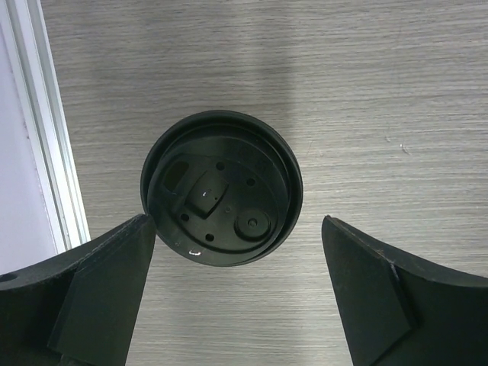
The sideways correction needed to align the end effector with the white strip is 167 mm left.
